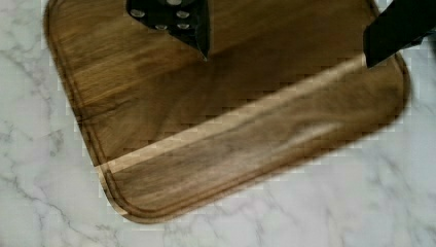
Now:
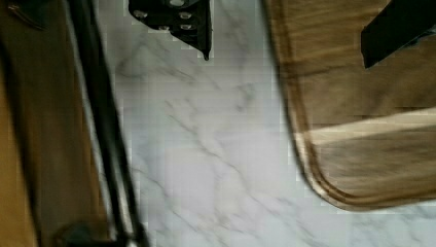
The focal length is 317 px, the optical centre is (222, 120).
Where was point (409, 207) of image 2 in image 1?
[208, 208]
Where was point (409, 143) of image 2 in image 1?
[193, 155]
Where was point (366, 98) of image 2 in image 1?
[151, 124]
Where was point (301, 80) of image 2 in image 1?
[95, 120]
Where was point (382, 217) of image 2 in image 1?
[187, 223]
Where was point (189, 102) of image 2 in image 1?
[8, 156]
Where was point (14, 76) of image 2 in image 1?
out of view
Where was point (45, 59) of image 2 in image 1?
out of view
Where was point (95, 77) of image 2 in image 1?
out of view
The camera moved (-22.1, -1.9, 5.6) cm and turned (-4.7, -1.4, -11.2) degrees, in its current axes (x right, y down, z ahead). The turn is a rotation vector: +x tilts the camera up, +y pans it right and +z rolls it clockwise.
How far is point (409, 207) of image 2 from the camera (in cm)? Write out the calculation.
In image 1: (208, 208)
Lens distortion: small
Corrected for the turn = (208, 208) rotated by (4.7, 1.4, 11.2) degrees = (202, 177)
Parallax in x = 202 − 409 = -207 px
Pixels from centre = 202 − 222 = -20 px
Depth = (focal length × move right − pixels from centre × move ahead) / parallax = (317 × (-22.1) − (-20) × 5.6) / (-207) = (-7005.7 − (-112)) / (-207) = -6893.7 / (-207) = 33.3 cm
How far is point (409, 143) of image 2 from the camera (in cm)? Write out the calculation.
In image 1: (193, 155)
Lens distortion: small
Corrected for the turn = (193, 155) rotated by (4.7, 1.4, 11.2) degrees = (197, 123)
Parallax in x = 197 − 409 = -212 px
Pixels from centre = 197 − 222 = -25 px
Depth = (focal length × move right − pixels from centre × move ahead) / parallax = (317 × (-22.1) − (-25) × 5.6) / (-212) = (-7005.7 − (-140)) / (-212) = -6865.7 / (-212) = 32.4 cm
